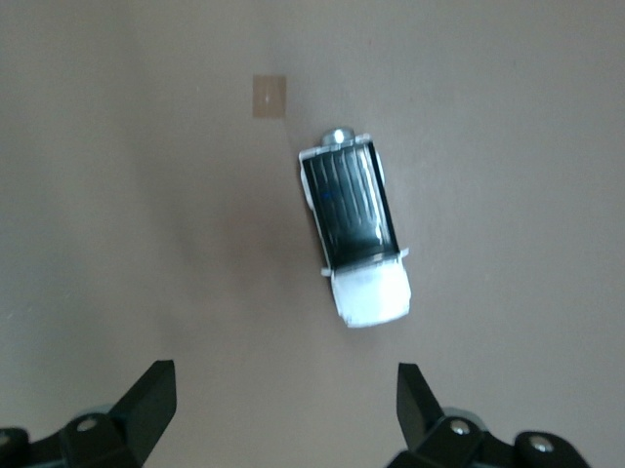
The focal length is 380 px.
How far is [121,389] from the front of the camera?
293mm

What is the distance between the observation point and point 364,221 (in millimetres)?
230

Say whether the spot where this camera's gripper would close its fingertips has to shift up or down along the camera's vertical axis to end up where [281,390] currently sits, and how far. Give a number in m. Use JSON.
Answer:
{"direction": "down", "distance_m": 0.060}

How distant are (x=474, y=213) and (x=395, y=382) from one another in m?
0.140

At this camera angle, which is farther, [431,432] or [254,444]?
[254,444]

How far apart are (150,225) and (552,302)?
0.299 metres

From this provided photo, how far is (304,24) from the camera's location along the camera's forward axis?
0.827 feet

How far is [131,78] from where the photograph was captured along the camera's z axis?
0.851ft

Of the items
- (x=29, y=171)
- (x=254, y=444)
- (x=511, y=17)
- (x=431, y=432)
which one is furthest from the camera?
(x=254, y=444)

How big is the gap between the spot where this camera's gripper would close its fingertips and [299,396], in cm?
14.2

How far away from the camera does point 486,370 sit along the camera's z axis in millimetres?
284

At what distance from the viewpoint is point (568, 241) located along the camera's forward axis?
0.883 ft

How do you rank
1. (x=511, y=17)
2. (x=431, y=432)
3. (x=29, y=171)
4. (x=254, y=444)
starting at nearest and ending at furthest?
(x=431, y=432), (x=511, y=17), (x=29, y=171), (x=254, y=444)

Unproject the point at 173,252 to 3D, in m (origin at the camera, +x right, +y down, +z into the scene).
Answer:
(-0.104, 0.012, 0.276)

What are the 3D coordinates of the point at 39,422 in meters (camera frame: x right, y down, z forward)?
(-0.219, 0.149, 0.298)

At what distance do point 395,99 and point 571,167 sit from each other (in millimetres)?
132

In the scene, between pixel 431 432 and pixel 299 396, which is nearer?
pixel 431 432

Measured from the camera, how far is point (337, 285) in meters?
0.249

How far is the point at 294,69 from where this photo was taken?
256 mm

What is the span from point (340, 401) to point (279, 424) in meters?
0.051

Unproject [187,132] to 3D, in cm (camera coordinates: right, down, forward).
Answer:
(-8.9, -7.3, 26.4)

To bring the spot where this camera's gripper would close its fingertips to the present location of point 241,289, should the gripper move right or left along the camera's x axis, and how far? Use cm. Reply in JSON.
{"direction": "left", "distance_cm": 4.3}

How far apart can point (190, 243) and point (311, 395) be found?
14.7 centimetres

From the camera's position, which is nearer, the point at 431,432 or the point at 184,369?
the point at 431,432

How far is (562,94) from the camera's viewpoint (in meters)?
0.255

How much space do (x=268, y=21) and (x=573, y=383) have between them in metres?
0.345

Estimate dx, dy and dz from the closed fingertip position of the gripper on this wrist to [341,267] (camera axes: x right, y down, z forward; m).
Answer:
(0.027, -0.040, 0.074)
